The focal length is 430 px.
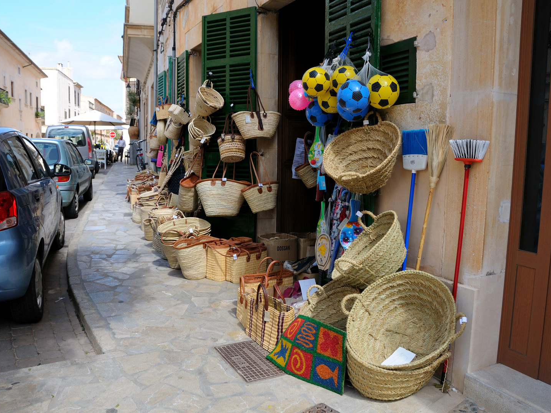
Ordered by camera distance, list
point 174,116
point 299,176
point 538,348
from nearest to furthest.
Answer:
point 538,348 < point 299,176 < point 174,116

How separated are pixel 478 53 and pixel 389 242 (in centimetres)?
137

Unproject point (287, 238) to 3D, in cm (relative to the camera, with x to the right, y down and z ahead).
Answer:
(16, 43, 569)

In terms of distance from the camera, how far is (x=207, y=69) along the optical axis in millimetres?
6374

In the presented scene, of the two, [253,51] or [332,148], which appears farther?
[253,51]

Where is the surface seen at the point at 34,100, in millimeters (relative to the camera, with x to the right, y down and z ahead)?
(-22112, -9735, 39550)

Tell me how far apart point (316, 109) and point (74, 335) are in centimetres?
307

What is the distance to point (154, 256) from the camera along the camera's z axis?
651cm

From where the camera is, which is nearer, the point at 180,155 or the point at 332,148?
the point at 332,148

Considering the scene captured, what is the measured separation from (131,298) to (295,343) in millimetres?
2315

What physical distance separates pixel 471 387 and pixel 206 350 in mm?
1965

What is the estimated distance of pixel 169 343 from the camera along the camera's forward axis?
3.60 m

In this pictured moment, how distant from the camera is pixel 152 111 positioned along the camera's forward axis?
15880mm

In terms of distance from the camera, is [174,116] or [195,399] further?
[174,116]

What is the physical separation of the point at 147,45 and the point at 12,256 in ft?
42.4

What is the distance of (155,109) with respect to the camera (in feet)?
29.3

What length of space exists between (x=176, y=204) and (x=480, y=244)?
229 inches

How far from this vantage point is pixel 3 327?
400 centimetres

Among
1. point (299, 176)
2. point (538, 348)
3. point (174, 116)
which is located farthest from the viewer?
point (174, 116)

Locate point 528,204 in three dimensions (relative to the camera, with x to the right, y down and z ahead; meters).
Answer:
(1.69, -0.01, 2.88)

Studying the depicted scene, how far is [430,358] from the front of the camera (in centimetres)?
265

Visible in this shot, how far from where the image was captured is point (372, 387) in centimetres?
275

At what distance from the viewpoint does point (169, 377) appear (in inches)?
120
